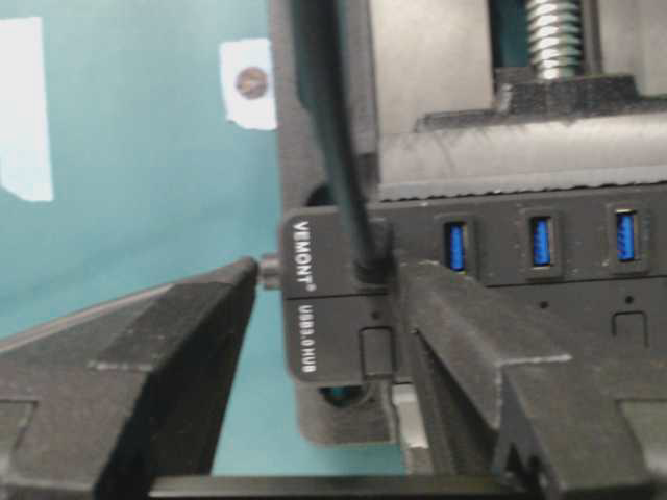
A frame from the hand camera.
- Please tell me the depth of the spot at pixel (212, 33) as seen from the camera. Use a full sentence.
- Relative to the camera, the spot at pixel (212, 33) sits at a depth of 227 millimetres.
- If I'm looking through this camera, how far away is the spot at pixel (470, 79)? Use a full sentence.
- The distance between the lens and the spot at pixel (470, 79) is 190 millimetres.
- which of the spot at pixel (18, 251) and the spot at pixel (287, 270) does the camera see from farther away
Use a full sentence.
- Looking at the spot at pixel (18, 251) and the spot at pixel (287, 270), the one further back is the spot at pixel (18, 251).
